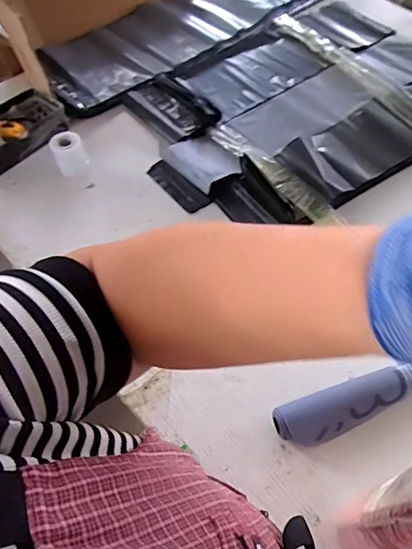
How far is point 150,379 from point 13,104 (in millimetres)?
622

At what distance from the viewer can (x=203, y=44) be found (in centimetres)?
111.6

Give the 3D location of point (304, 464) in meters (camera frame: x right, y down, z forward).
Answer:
(0.137, 0.265, 0.602)

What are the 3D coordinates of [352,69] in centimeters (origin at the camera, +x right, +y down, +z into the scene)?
(33.0, -45.9, 102.2)

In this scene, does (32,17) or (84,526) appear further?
(32,17)

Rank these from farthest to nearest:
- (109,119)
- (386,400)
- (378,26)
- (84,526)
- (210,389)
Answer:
(378,26)
(109,119)
(210,389)
(386,400)
(84,526)

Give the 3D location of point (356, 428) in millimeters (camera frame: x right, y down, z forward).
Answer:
(219, 226, 631)

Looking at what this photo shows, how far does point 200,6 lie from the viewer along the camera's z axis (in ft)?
3.809

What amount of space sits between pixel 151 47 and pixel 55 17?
299 millimetres

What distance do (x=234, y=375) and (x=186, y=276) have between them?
0.452m

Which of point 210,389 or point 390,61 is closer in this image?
point 210,389

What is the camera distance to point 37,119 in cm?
92.7

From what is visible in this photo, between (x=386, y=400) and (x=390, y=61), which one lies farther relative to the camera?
(x=390, y=61)

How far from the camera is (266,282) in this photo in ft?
0.715

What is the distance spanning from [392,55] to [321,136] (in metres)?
0.319

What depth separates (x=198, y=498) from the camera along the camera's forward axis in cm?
28.0

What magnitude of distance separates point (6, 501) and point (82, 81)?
1020 mm

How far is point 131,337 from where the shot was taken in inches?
10.71

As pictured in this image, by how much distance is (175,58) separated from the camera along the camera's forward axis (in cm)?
110.4

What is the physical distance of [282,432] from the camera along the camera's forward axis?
1.984 ft

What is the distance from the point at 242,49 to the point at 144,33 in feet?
0.844

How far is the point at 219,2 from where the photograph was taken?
1.193 m

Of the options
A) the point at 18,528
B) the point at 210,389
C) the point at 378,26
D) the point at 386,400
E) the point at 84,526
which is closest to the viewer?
the point at 18,528
